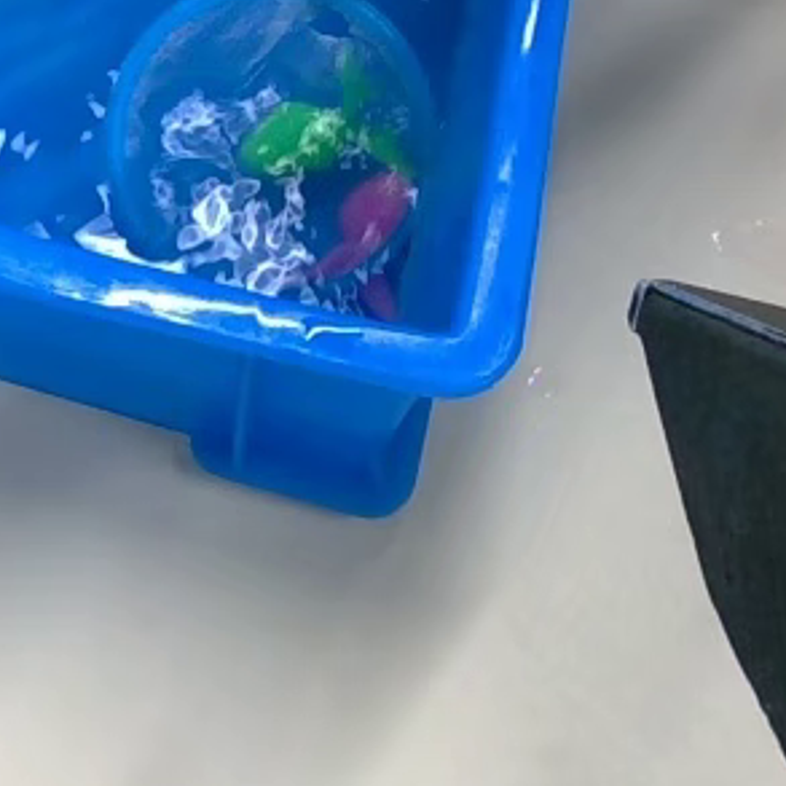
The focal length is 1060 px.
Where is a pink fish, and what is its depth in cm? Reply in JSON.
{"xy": [379, 202], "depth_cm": 23.4}
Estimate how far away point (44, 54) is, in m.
0.260
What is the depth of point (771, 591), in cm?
8.0
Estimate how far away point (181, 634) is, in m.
0.213
